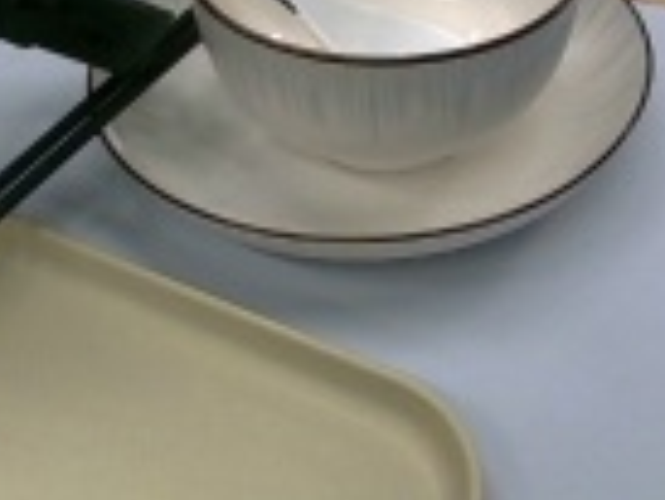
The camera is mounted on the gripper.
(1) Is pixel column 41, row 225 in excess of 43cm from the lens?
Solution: No.
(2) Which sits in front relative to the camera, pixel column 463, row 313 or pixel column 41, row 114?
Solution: The nearer to the camera, of pixel column 463, row 313 and pixel column 41, row 114, is pixel column 463, row 313.
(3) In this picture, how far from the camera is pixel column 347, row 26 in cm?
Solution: In this image, the depth of pixel column 347, row 26 is roughly 31.6cm.
